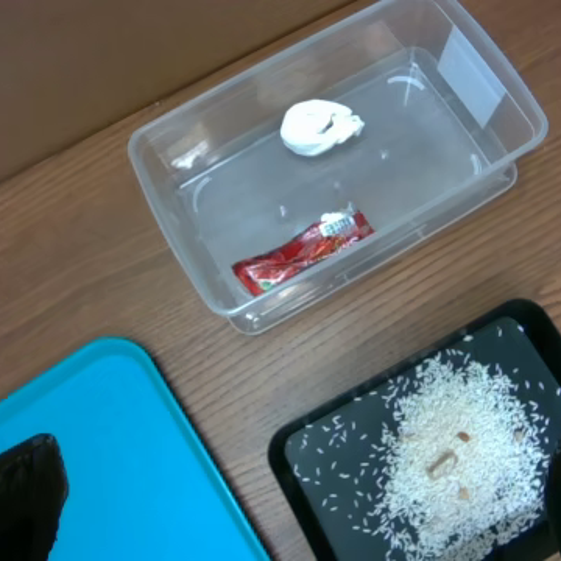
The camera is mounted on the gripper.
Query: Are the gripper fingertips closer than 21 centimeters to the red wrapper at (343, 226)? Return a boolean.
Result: false
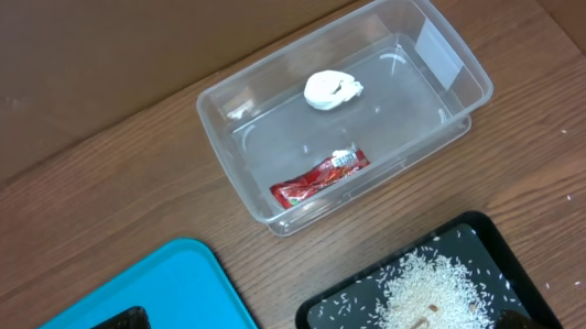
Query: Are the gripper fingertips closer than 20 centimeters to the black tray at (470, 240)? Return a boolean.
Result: false
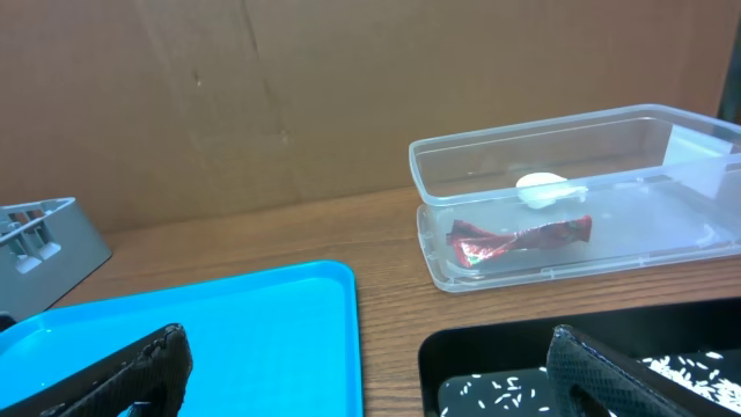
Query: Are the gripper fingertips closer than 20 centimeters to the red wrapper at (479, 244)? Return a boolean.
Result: false
